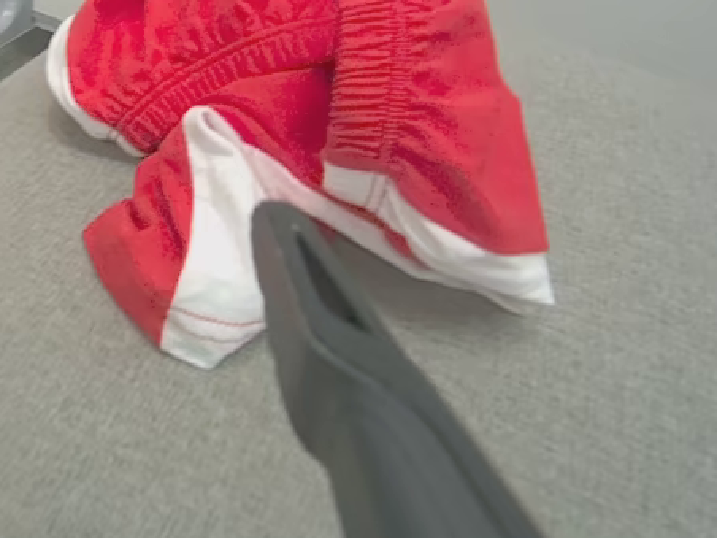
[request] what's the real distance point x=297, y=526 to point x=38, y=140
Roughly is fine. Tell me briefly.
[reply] Just about 18 cm.
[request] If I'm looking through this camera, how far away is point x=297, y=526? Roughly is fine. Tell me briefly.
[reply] 21 cm.
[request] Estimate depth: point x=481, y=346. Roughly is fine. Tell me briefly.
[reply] About 27 cm from the camera.
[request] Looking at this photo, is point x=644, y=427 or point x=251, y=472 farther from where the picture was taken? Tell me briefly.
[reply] Point x=644, y=427.
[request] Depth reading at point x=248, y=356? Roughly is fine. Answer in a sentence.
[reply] Point x=248, y=356 sits about 24 cm away.
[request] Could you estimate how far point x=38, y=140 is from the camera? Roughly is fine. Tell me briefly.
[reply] Roughly 29 cm from the viewpoint.
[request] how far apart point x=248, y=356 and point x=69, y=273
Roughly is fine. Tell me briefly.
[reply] Roughly 7 cm in a straight line.
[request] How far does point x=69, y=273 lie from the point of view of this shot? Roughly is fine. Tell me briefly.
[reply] About 25 cm.
